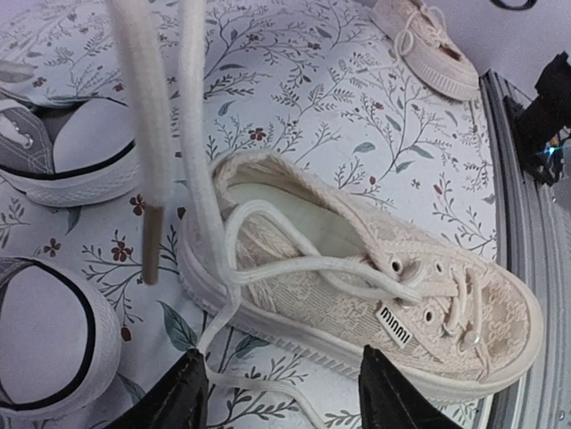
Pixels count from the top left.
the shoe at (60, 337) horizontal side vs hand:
left
